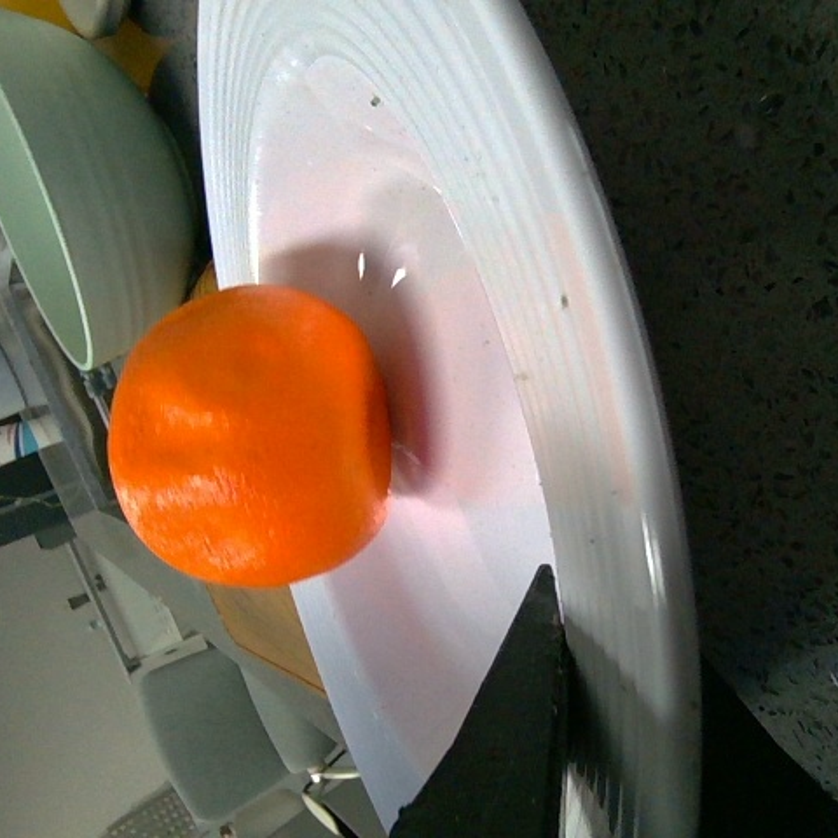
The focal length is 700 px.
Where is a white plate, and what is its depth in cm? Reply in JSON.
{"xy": [449, 184], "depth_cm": 7.3}
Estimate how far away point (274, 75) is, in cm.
13.6
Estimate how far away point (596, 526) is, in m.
0.067
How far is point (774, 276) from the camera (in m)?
0.104
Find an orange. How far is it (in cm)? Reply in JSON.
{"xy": [252, 414], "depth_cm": 13.9}
